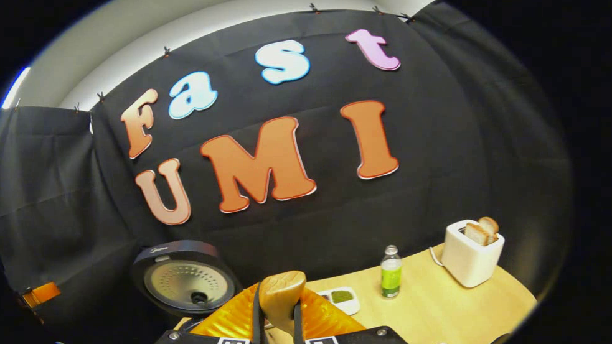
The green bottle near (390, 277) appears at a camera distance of 45.3 cm.
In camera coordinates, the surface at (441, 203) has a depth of 70.5 cm.
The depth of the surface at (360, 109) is 68.5 cm.
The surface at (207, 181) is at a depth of 70.6 cm.
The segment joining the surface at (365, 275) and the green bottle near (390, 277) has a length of 22.7 cm.
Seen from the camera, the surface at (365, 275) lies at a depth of 64.8 cm.
